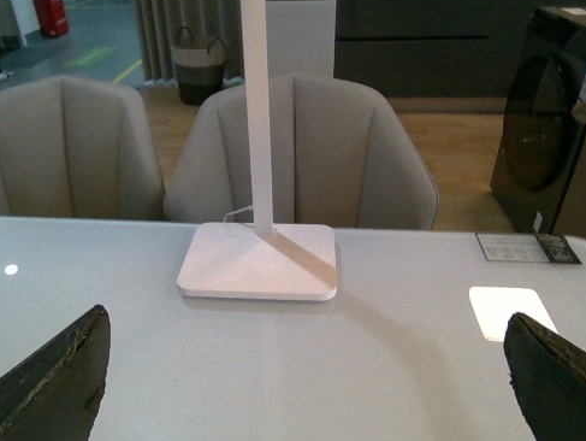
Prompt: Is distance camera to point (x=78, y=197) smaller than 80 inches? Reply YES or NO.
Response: YES

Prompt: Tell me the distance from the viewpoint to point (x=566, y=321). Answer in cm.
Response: 63.1 centimetres

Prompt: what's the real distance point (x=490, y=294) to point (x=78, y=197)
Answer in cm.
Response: 79.8 centimetres

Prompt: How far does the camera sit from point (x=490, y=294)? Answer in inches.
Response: 26.5 inches

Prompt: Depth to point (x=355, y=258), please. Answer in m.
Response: 0.743 metres

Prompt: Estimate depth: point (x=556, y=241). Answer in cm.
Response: 77.8 centimetres

